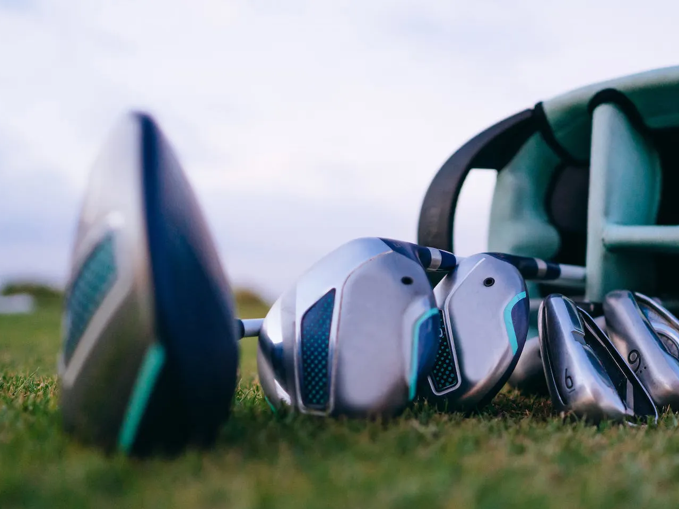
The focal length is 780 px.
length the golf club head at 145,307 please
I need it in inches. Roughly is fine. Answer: Approx. 5 inches.
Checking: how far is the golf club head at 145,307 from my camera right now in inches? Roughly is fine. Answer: Approx. 10 inches.
